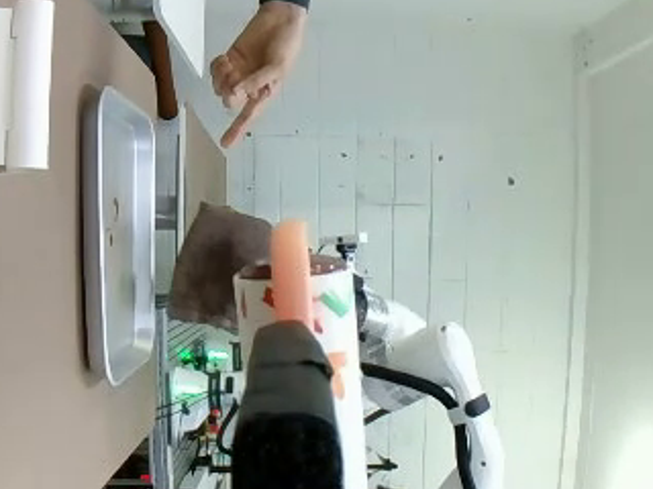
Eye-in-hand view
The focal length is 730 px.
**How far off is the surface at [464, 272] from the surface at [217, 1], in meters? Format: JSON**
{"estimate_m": 2.066}

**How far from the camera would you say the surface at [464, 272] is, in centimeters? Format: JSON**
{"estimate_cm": 411.3}

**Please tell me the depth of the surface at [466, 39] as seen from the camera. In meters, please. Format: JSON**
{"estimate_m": 4.147}

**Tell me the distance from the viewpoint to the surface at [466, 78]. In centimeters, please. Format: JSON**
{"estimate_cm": 414.0}

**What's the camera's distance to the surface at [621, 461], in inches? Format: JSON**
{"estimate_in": 132.6}

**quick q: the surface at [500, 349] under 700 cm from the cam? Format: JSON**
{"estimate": true}

